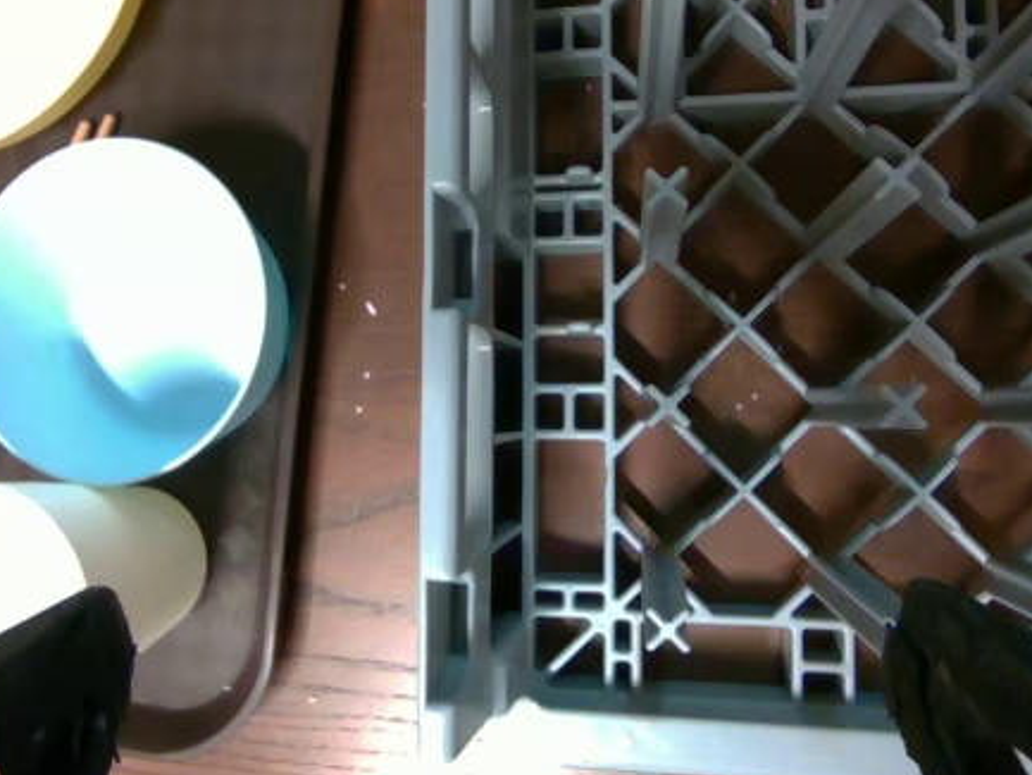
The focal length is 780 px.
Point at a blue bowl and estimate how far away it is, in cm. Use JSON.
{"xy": [125, 311], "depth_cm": 30.9}
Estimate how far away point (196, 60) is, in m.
0.31
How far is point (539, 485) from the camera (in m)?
0.28
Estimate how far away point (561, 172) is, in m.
0.28
